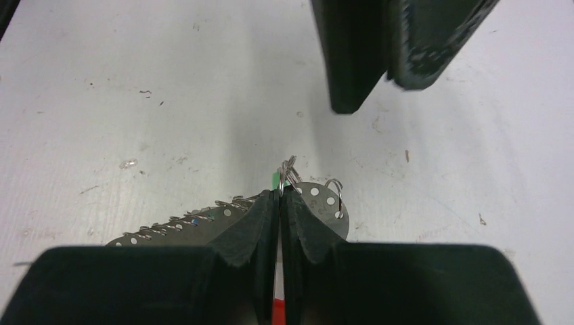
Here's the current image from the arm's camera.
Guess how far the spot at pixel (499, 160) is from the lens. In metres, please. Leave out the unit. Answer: 0.307
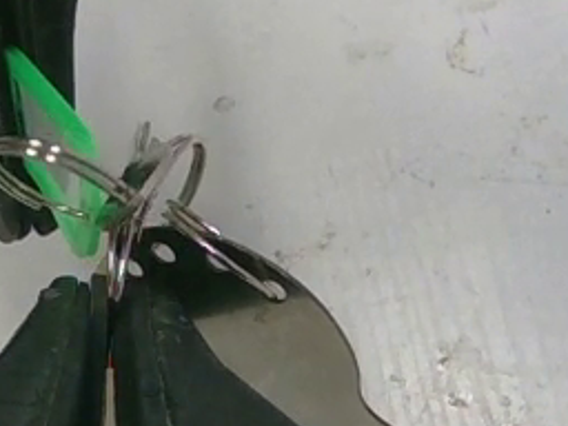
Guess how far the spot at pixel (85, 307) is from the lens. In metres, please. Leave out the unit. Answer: 0.126
